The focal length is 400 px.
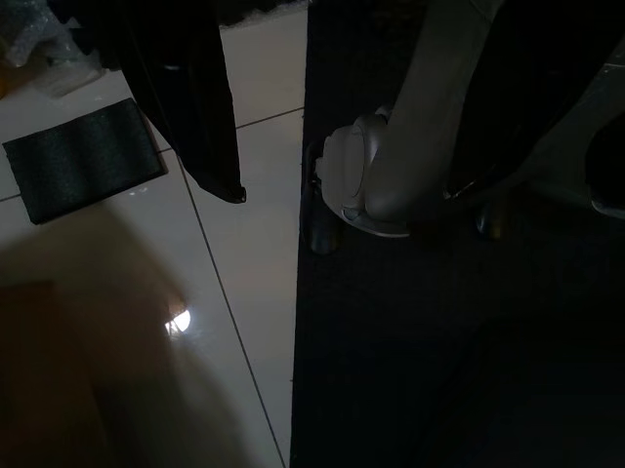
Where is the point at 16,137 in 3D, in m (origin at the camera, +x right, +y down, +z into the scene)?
(-0.472, -0.145, 0.628)

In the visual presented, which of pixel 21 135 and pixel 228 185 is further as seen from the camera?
pixel 21 135

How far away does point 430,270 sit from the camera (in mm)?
681

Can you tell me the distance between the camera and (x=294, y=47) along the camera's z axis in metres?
0.646

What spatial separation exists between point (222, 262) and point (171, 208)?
120mm

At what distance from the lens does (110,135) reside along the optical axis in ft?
2.034

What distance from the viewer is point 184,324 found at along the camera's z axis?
0.626m

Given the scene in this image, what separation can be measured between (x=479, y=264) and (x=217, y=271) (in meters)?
0.444

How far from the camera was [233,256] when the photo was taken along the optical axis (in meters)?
0.633

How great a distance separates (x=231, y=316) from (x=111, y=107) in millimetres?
380

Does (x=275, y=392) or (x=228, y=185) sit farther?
(x=275, y=392)

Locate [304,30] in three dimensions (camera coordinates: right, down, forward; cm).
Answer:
(-1.5, -32.4, 64.5)

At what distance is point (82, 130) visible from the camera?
61.9 centimetres

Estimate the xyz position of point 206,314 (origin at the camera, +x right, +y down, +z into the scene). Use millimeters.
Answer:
(-169, 135, 626)

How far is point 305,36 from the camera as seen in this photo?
2.116 feet

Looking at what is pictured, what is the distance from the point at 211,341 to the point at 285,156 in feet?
1.038

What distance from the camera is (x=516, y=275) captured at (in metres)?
0.688

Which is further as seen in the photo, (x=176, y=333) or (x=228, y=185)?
(x=176, y=333)

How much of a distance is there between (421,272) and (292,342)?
24.9cm

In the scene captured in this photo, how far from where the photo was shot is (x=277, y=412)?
61.6 cm

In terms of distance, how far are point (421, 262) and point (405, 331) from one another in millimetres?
119
